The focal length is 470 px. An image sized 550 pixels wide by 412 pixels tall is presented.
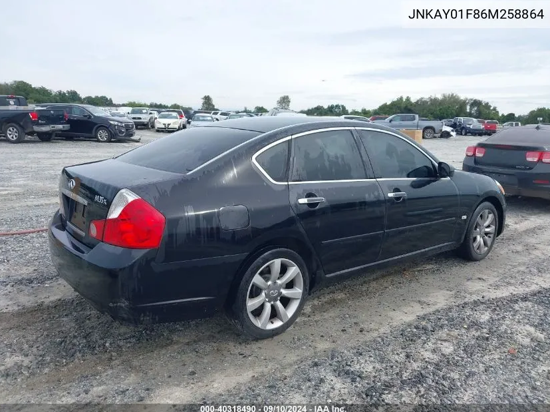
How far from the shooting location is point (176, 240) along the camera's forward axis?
2864 millimetres

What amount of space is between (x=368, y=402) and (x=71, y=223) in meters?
2.32

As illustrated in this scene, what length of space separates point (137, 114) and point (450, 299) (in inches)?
1215

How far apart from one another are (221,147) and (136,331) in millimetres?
1508

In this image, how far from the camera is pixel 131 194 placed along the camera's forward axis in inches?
113

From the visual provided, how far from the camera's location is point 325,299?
4.10 meters

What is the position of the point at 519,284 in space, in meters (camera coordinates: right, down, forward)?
(2.38, 0.77, 4.54)

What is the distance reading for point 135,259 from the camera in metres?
2.78

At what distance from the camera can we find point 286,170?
3450 mm

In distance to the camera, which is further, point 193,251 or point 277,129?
point 277,129

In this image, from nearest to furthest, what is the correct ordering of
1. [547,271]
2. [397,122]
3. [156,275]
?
[156,275], [547,271], [397,122]

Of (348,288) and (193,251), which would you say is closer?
(193,251)

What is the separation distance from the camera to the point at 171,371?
2976mm

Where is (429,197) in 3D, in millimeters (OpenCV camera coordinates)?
(1459, -81, 4378)

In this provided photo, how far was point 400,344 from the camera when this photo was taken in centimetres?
335

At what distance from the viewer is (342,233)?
3.65 meters

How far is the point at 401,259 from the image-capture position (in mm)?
4264

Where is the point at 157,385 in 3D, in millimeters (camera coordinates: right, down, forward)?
(-706, 1084, 2816)

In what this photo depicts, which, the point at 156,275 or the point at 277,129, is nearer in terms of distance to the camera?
the point at 156,275

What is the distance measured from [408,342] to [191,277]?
5.40 ft

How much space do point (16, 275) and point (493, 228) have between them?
5.01 meters

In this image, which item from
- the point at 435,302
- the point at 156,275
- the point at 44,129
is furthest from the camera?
the point at 44,129

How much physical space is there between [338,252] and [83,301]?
7.05 feet
